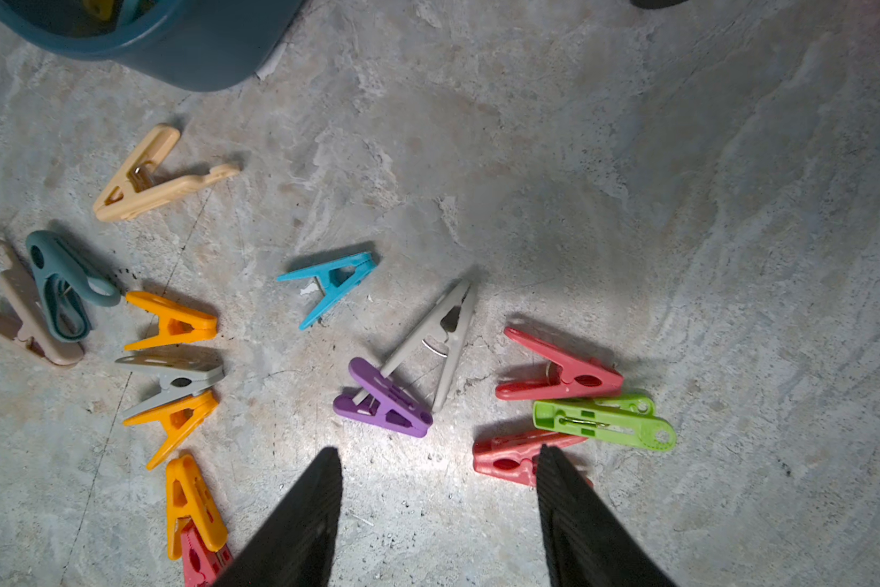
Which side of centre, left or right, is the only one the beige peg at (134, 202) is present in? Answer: Left.
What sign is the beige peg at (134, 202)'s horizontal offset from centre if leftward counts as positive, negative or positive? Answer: Positive.
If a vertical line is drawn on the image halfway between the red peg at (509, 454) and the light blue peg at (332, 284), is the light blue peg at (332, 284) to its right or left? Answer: Left.
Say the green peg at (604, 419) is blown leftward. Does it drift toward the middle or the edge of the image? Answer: The middle.
